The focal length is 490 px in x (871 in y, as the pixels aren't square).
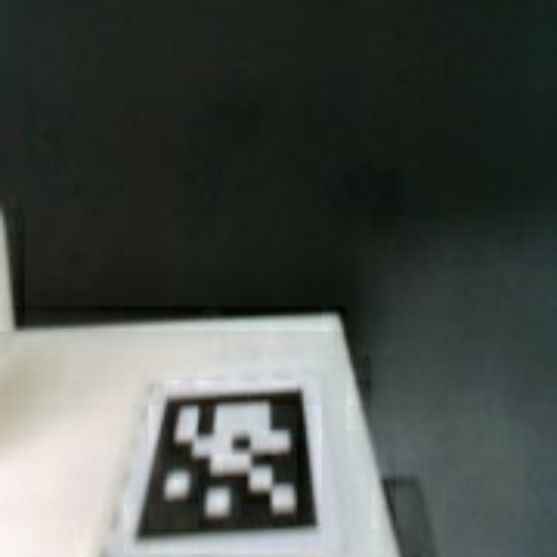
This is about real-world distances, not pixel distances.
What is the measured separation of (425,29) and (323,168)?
0.077 feet

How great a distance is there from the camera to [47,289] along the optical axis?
0.310 ft

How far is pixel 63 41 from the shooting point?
8.7 cm

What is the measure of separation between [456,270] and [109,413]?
0.067 m

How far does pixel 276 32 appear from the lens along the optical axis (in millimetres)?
89

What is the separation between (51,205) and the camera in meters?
0.092

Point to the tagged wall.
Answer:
[236,462]

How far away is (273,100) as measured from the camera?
9.0cm

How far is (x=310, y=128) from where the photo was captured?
0.091 metres

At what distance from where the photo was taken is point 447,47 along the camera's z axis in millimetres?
90

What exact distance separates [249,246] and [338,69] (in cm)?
2.5

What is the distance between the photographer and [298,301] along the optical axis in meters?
0.097

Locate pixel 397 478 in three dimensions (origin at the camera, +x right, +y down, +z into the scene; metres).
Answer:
(0.025, 0.023, 0.103)

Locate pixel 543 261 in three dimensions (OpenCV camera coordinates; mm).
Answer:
(52, -2, 97)

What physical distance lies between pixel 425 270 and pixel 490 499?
0.033 m
